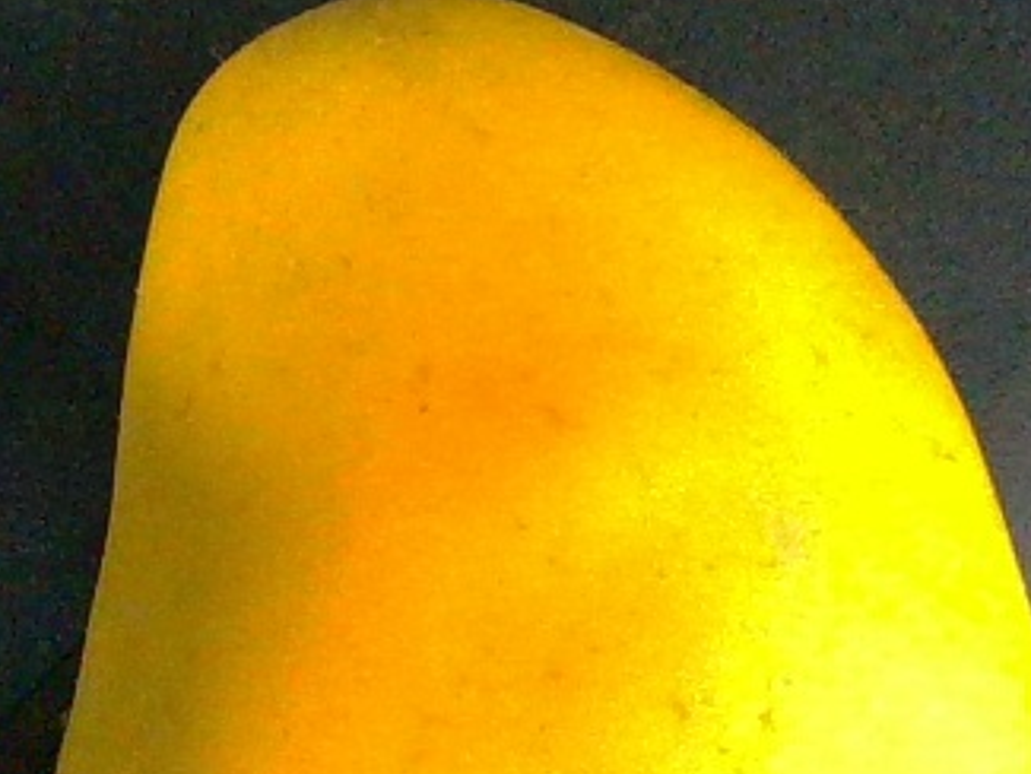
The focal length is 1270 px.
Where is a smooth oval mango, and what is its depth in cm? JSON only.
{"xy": [575, 655], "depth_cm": 6.2}
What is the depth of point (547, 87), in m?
0.075
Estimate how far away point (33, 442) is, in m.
0.140
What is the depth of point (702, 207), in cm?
7.3
